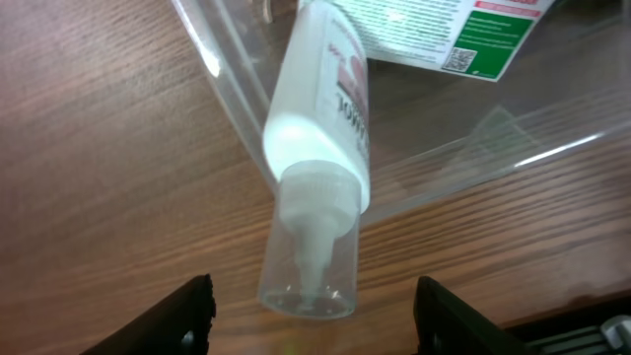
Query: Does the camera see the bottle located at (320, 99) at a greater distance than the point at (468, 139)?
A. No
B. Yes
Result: A. No
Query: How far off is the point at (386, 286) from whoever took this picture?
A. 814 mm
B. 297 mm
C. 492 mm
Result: B. 297 mm
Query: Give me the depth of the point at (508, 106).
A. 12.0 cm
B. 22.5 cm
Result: B. 22.5 cm
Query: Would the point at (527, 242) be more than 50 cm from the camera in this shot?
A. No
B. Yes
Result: A. No
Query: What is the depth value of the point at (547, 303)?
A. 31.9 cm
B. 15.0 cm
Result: A. 31.9 cm
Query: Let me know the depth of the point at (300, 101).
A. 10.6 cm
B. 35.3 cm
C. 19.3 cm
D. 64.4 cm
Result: A. 10.6 cm
